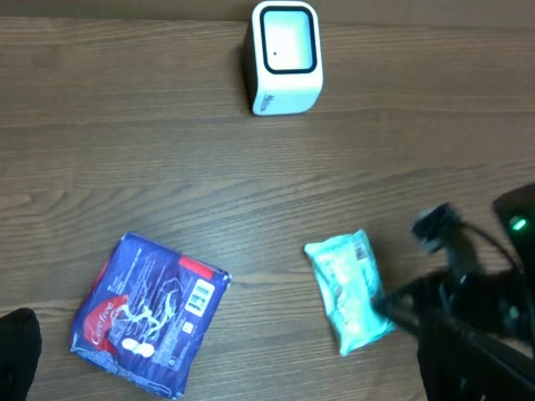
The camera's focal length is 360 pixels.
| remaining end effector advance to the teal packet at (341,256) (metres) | 0.302 |
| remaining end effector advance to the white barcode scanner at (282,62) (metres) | 0.410 |
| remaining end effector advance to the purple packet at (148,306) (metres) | 0.193 |
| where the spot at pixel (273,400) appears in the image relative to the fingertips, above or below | below |
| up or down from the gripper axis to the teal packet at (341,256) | down |
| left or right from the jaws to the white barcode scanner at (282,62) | right |
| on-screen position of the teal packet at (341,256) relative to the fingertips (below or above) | above |
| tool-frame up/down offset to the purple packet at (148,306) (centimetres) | down 16.9 |
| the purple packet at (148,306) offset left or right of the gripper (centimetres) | left 7.1 |
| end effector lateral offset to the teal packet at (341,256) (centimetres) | right 14.6 |
